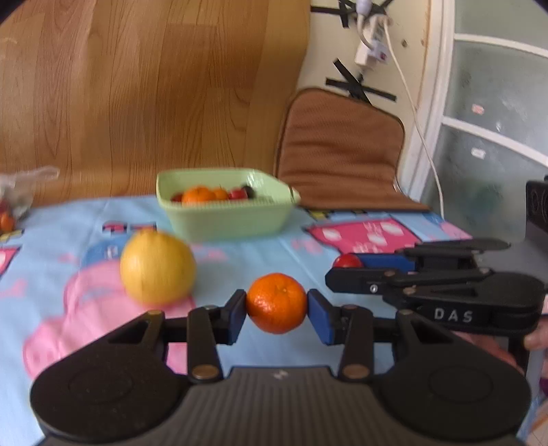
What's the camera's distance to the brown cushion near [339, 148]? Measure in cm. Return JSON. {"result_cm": 47.7}
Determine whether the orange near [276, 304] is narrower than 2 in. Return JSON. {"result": true}
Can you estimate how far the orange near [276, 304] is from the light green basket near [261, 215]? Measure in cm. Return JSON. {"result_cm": 14.2}
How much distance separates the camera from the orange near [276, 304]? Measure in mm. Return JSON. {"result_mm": 120}
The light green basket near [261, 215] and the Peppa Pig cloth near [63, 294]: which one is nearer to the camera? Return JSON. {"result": "Peppa Pig cloth"}
